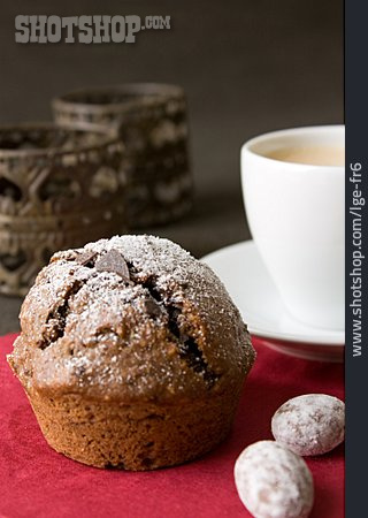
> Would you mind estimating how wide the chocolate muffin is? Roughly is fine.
3 inches
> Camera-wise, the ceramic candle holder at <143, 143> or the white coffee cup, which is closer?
the white coffee cup
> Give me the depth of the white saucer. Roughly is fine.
21 inches
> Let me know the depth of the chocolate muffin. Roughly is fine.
16 inches
